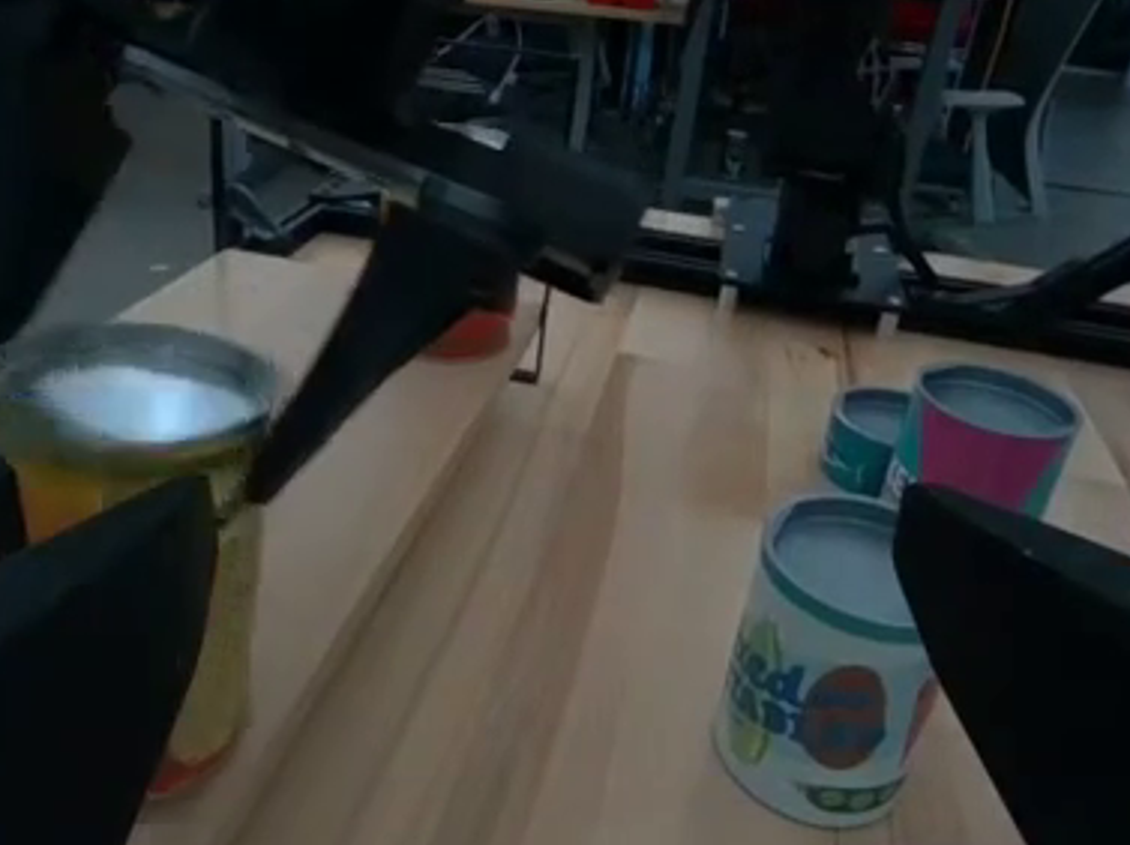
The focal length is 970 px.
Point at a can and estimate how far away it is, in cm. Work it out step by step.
Position in the image: (828, 702)
Edges: (796, 820), (879, 505)
Size in pixels = √((879 - 796)² + (820 - 505)²) = 326 px
Real size ≈ 10.2 cm
Distance from the camera = focal length × real size / size in pixels = 970 × 10.2 / 326 = 30.3 cm
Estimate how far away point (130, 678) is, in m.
0.085
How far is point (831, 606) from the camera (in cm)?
26.8
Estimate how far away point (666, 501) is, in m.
0.454
